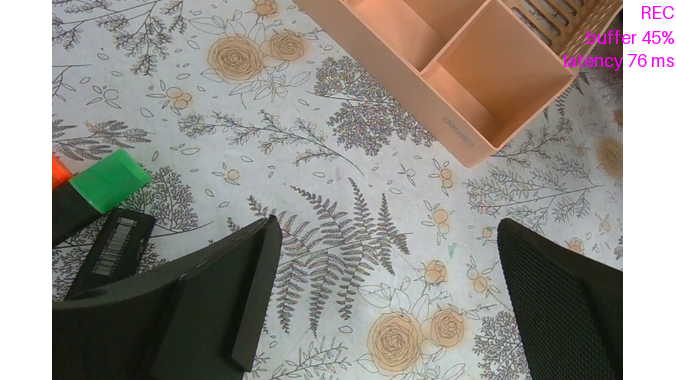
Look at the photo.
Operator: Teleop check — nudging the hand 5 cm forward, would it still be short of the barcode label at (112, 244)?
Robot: No.
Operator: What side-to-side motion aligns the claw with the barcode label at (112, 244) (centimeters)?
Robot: 15.6 left
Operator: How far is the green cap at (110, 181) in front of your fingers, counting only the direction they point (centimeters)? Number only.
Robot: 5.5
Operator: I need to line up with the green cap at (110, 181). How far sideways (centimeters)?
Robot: 16.3 left
